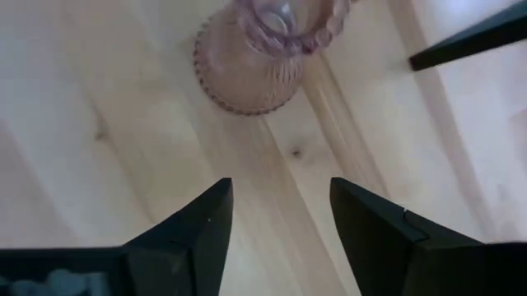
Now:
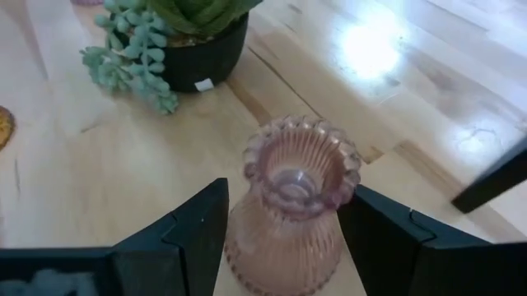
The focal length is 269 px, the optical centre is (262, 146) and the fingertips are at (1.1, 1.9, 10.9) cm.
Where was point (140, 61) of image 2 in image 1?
out of view
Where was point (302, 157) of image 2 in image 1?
out of view
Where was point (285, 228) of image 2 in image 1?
[258, 58]
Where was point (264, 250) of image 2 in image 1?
[234, 72]
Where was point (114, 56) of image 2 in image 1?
out of view
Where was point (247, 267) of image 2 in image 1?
[214, 83]
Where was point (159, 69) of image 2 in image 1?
out of view
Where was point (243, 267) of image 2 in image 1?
[210, 82]
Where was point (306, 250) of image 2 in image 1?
[272, 80]
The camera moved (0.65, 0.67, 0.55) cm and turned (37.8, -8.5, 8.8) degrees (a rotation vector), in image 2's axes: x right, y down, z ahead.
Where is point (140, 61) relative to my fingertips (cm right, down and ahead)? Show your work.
In image 1: out of view, so can't triangulate
Estimated depth: about 17.1 cm
Right of the camera = (x - centre x) * depth / focal length = (140 - 262) * 17.1 / 269 = -7.8 cm
Down from the camera = (y - centre y) * depth / focal length = (61 - 146) * 17.1 / 269 = -5.4 cm
From the fingertips = (right, down, depth) - fingertips = (-7.8, -5.4, 17.1) - (1.1, 1.9, 10.9) = (-8.9, -7.3, 6.2) cm
Between the fingers? no
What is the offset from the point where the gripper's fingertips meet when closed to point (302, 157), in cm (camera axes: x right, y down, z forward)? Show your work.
In image 1: out of view, so can't triangulate
Estimated depth: about 9.9 cm
Right of the camera = (x - centre x) * depth / focal length = (302 - 262) * 9.9 / 269 = 1.5 cm
Down from the camera = (y - centre y) * depth / focal length = (157 - 146) * 9.9 / 269 = 0.4 cm
From the fingertips = (right, down, depth) - fingertips = (1.5, 0.4, 9.9) - (1.1, 1.9, 10.9) = (0.4, -1.5, -1.0) cm
Between the fingers? maybe
